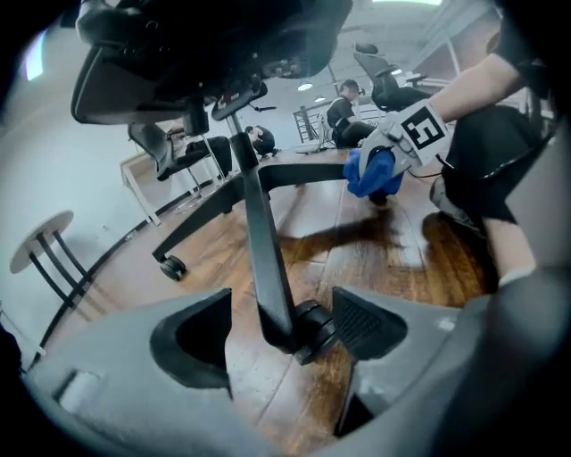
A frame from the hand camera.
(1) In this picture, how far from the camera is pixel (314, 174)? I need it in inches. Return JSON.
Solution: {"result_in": 12.0}
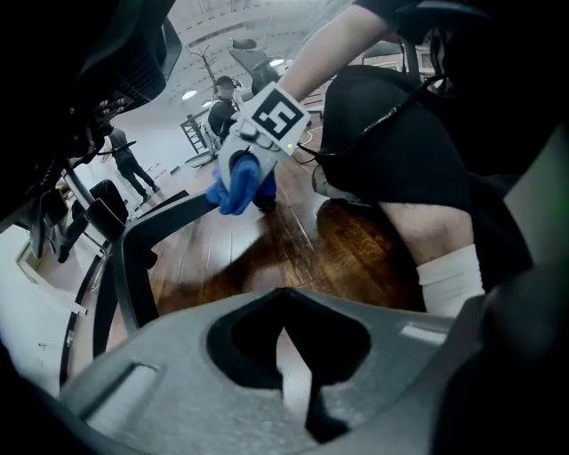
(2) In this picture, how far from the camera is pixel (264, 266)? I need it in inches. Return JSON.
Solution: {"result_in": 9.2}
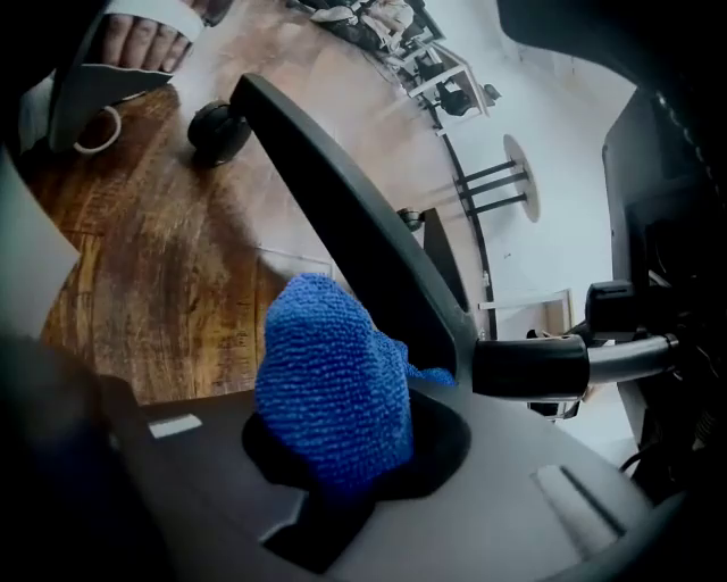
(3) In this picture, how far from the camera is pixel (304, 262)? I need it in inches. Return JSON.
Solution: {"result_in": 8.5}
